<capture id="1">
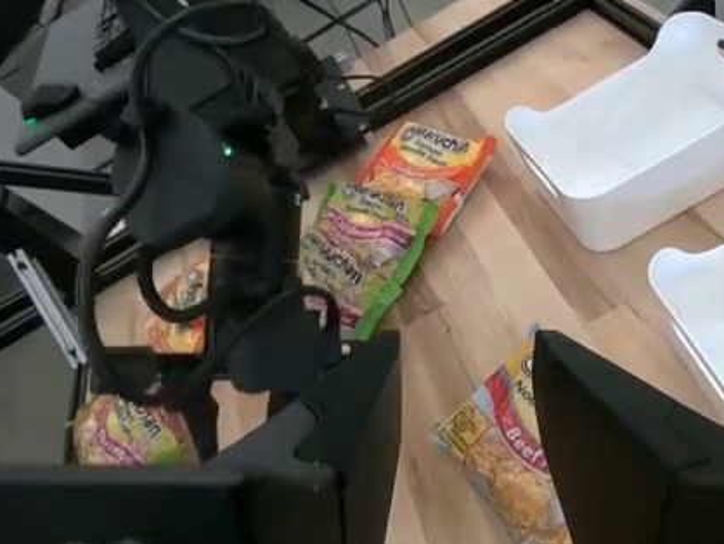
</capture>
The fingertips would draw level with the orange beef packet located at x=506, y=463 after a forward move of 7.8 inches.
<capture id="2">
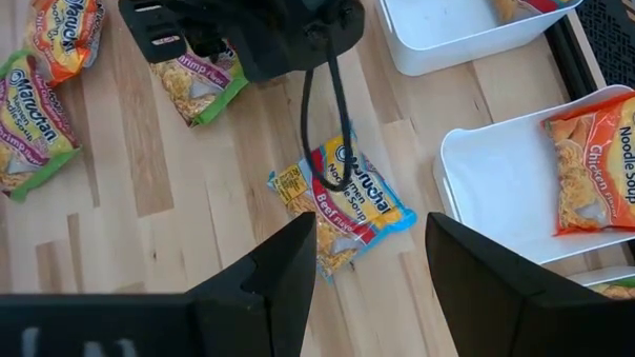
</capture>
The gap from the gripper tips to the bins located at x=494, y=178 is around 12.6 inches.
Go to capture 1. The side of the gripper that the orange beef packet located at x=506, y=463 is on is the right.
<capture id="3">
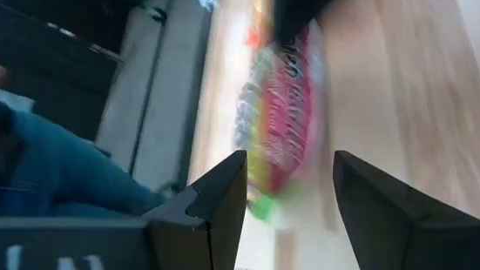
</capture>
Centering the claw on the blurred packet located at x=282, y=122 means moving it 0.1 inches left and 0.2 inches up.
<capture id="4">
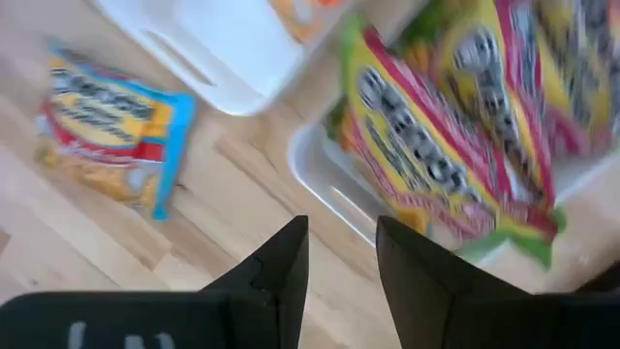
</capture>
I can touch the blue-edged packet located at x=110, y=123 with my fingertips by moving 7.0 inches left, 0.3 inches up and 6.3 inches forward.
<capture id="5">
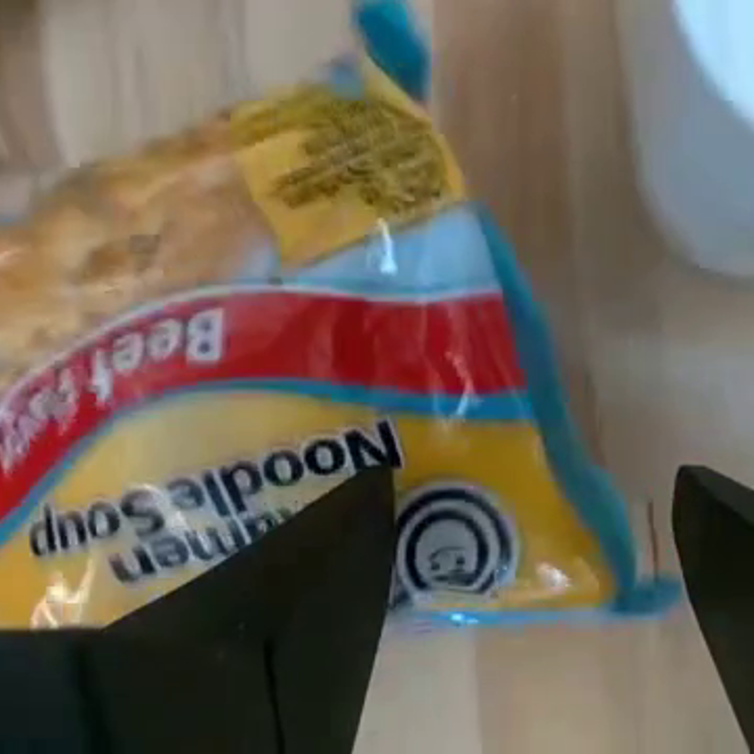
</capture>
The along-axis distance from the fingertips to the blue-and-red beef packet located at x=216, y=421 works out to 0.2 inches.
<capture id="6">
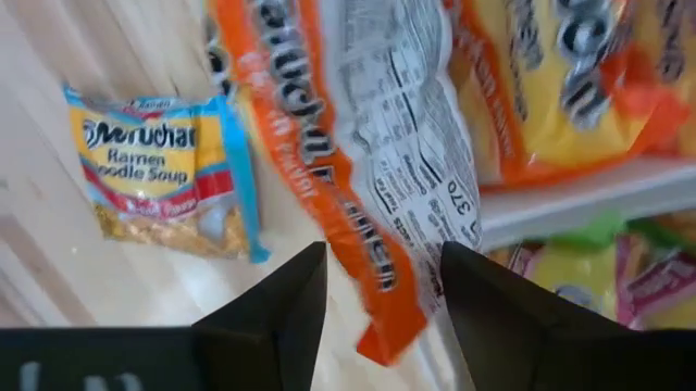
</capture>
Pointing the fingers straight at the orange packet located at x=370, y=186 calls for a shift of 0.2 inches left and 0.9 inches up.
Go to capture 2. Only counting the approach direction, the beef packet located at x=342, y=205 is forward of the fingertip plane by 8.9 inches.
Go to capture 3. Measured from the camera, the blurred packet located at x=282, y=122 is 5.3 inches away.
